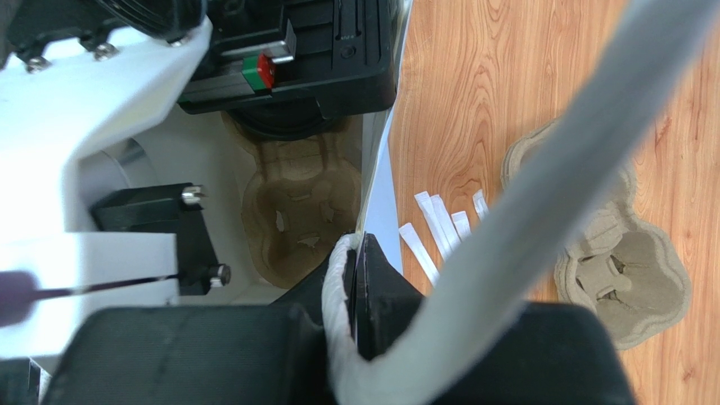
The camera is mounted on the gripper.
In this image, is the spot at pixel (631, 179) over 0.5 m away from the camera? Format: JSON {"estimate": false}
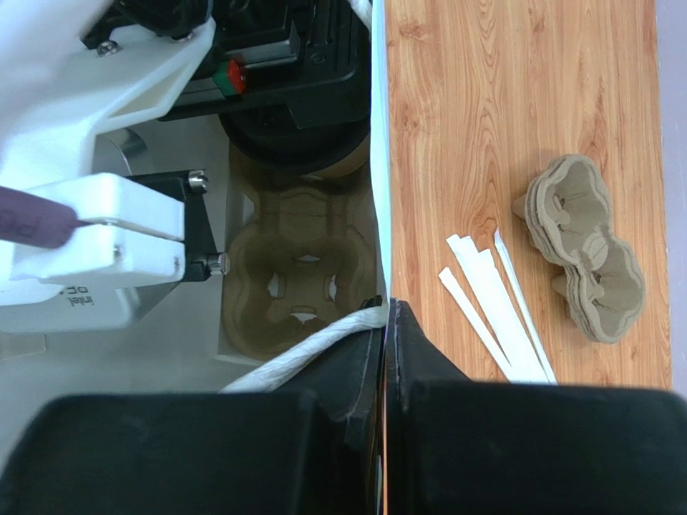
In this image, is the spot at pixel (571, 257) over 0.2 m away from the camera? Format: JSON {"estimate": true}
